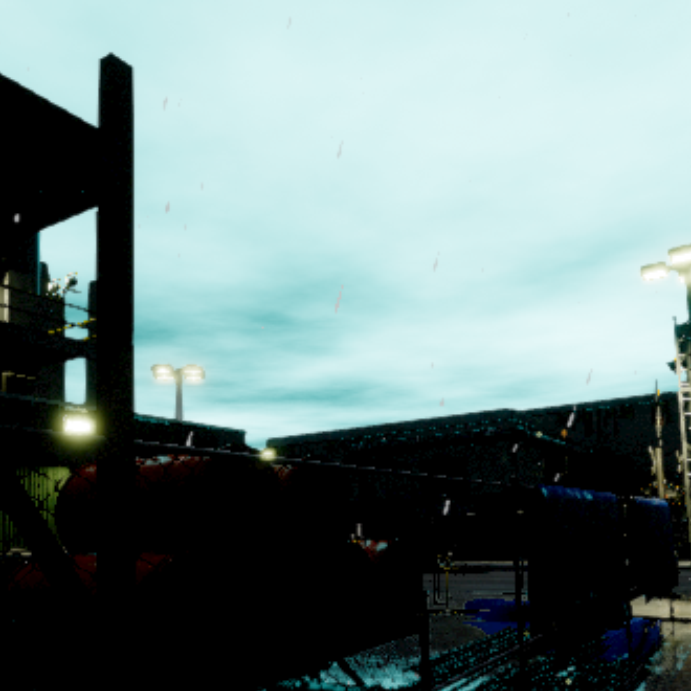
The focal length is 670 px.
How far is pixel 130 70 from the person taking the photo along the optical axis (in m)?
3.20

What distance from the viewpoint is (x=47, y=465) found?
11482mm

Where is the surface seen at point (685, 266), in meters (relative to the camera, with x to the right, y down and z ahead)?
(9.64, -2.01, 19.25)

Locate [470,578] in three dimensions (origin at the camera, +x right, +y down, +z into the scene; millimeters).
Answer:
(6834, 12926, 34593)

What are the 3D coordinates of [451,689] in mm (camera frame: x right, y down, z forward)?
(1749, 5721, 10129)

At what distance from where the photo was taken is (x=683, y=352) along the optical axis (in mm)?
22387

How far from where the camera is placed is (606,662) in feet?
36.8

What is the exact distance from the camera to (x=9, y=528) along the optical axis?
10670mm

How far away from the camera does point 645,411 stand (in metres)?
69.6

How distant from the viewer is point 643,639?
44.5ft

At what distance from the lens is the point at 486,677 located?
11191mm

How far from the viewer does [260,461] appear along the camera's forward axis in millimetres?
3421
